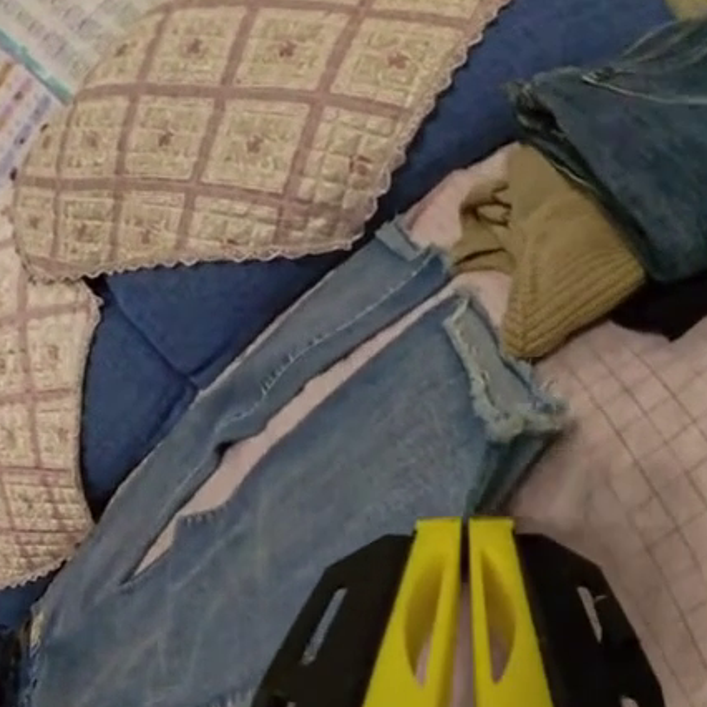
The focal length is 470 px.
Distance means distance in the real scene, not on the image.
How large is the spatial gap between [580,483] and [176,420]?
3.699 ft

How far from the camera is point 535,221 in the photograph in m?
0.471

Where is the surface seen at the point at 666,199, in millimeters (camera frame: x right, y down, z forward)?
(217, -133, 302)

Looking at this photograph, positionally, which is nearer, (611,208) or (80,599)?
(611,208)

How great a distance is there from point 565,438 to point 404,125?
2.439 ft

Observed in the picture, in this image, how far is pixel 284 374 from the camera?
2.498 ft

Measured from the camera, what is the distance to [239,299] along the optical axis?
3.478 feet

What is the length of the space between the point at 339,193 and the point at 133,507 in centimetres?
78.8

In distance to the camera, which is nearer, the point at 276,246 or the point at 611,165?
the point at 611,165

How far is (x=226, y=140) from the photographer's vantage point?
0.950 m

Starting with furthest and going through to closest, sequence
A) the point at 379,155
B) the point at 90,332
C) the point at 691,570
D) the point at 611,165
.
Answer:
the point at 90,332 → the point at 379,155 → the point at 611,165 → the point at 691,570

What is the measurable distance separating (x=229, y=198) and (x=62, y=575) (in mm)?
1145

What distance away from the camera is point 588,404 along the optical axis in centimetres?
33.9

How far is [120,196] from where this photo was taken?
103.6cm

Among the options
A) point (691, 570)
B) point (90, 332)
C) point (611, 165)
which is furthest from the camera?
point (90, 332)

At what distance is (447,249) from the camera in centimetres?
71.7

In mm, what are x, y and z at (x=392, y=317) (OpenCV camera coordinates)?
(53, -51, 673)

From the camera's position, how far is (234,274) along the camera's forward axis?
3.374 feet

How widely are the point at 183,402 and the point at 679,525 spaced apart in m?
1.193

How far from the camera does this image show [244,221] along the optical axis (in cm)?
97.7

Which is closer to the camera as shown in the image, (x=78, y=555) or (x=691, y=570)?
(x=691, y=570)

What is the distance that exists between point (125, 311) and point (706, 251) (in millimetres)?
1210

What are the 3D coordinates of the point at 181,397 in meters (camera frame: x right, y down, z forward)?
(-0.454, 0.091, 1.235)
